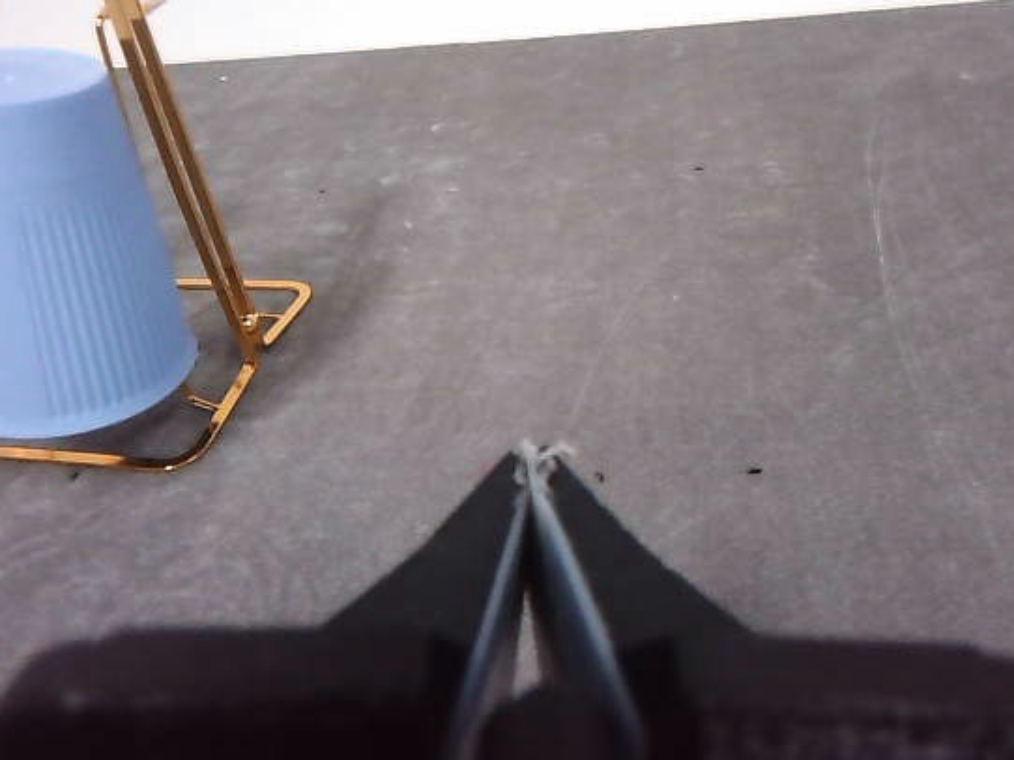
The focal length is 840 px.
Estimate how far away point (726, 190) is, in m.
0.46
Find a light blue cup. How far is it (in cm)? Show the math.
Location: (60, 330)
Endpoints: (19, 50), (77, 431)
Size in the image = √((77 − 19)² + (431 − 50)²) = 385 px
Actual size ≈ 12.1 cm
Distance = focal length × actual size ÷ size in the image = 840 × 12.1 ÷ 385 = 26.4 cm
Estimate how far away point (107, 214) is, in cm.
26.2
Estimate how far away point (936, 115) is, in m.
0.52
